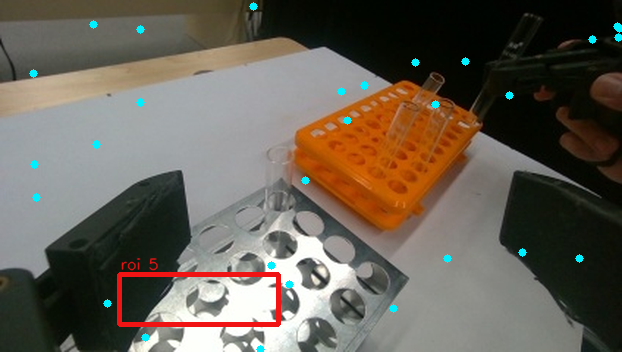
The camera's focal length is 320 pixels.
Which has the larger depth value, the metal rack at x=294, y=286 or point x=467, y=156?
Point x=467, y=156.
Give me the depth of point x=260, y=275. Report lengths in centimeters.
15.6 cm.
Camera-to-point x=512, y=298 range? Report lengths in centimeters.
27.0 cm.
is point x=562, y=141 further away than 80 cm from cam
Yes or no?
No.
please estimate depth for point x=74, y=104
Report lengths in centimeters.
33.3 cm.
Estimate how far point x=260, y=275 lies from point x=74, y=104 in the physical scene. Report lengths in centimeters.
31.1 cm.
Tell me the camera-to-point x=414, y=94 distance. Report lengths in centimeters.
42.5 cm.
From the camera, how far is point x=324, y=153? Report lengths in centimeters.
28.6 cm.
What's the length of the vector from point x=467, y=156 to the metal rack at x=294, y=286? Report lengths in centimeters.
36.0 cm.
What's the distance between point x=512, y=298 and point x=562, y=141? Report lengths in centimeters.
16.4 cm.
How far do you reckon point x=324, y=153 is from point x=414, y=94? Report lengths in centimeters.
20.8 cm.
